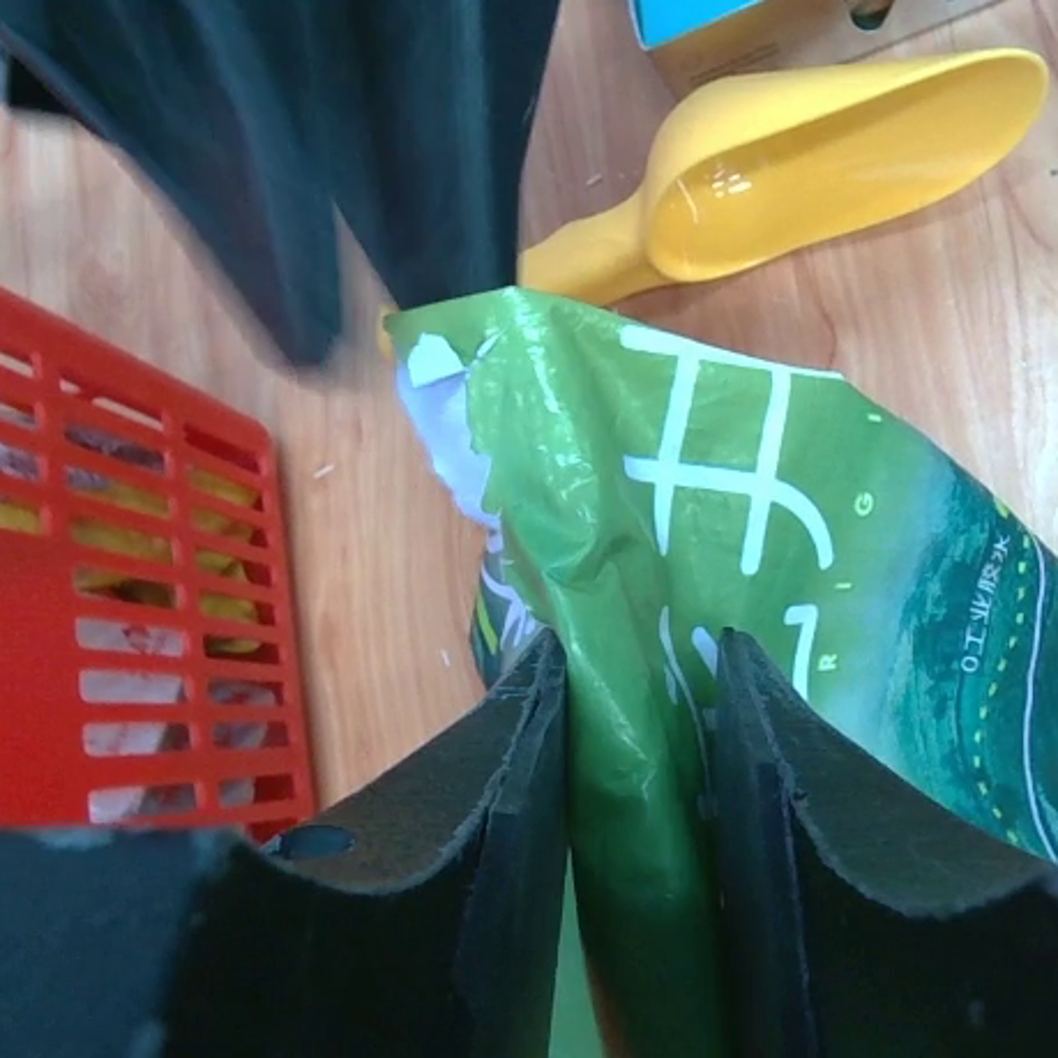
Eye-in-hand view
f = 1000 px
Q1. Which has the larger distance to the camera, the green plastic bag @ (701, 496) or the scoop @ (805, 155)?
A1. The scoop is more distant.

